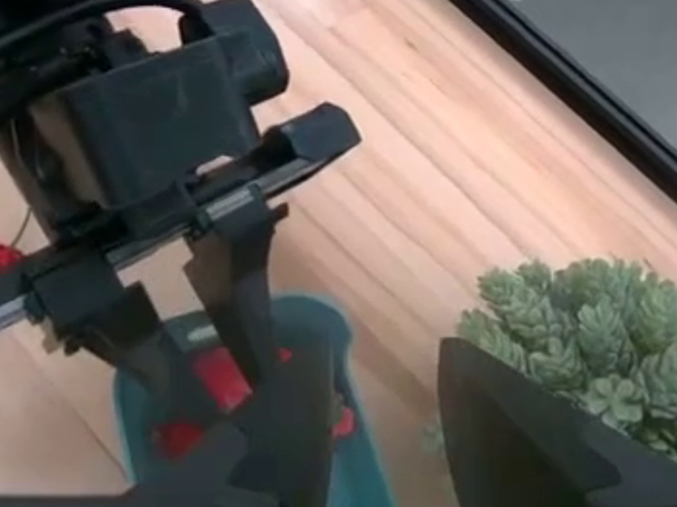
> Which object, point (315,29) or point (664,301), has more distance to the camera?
Point (315,29)
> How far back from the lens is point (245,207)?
21.9 cm
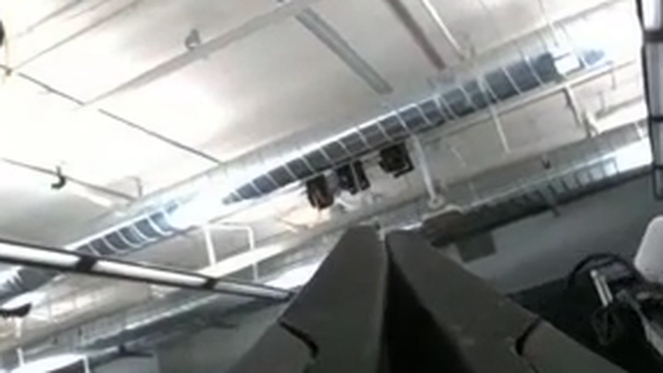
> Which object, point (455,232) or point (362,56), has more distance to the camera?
Point (455,232)
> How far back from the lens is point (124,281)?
505.8 cm
